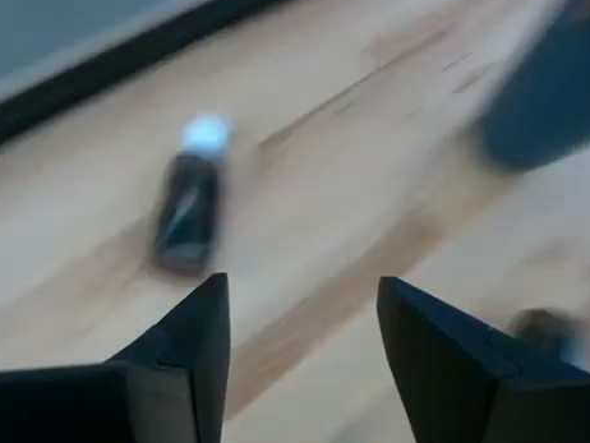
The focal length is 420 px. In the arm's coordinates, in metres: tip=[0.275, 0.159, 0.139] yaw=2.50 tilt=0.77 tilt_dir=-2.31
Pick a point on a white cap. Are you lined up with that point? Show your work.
White cap: at (206, 135)
Going straight down, the gripper lands at: (276, 358)
Gap right in the picture ≈ -0.047 m
Gap up in the picture ≈ 0.128 m
Picture right, in the arm's axes = (cos(yaw), sin(yaw)) = (cos(2.50), sin(2.50)) = (-0.801, 0.598)
Picture up, in the arm's axes = (-sin(yaw), cos(yaw)) = (-0.598, -0.801)
Move = gap right * picture right + gap up * picture up = -0.047 * (-0.801, 0.598) + 0.128 * (-0.598, -0.801) = (-0.039, -0.131) m
Goal = tip + move = (0.275, 0.159) + (-0.039, -0.131) = (0.236, 0.028) m
Distance to move = sqrt((-0.039)^2 + (-0.131)^2) = 0.137 m
Lined up (within 0.02 m)? 0.137 >= 0.02, so no
